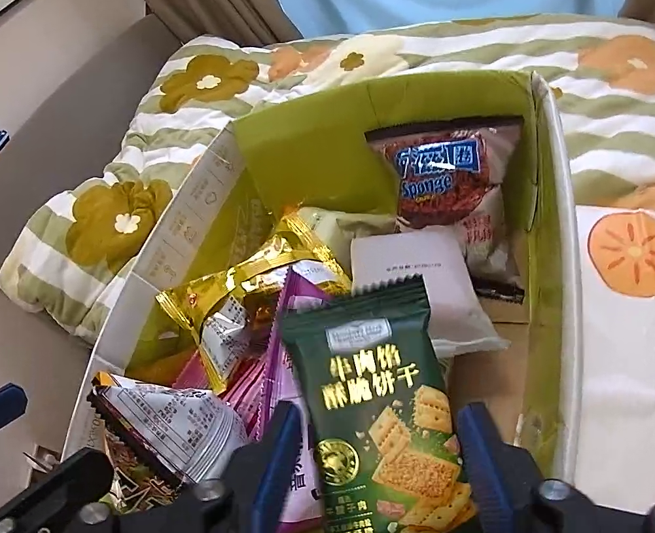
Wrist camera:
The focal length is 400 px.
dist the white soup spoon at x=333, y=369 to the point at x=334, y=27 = Not in view.
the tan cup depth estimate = Not in this picture.
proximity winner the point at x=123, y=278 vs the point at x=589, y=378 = The point at x=589, y=378.
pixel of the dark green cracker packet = x=384, y=435
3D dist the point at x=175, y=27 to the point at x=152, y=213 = 918 millimetres.
